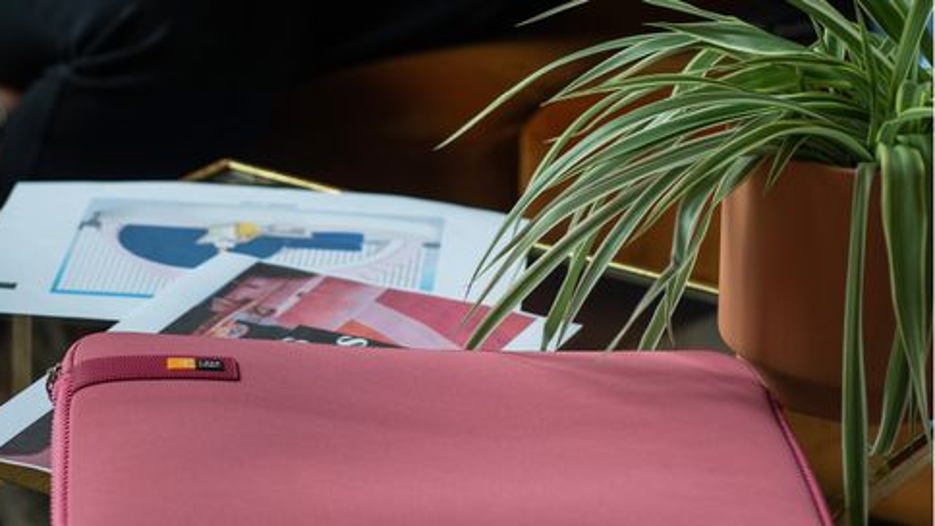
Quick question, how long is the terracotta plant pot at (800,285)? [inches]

4.6 inches

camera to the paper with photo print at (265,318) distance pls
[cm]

147.8 centimeters

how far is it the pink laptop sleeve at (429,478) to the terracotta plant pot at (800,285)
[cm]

22.0 centimeters

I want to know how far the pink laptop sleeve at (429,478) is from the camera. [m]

1.186 meters

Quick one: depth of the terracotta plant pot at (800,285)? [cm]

129.0 centimeters

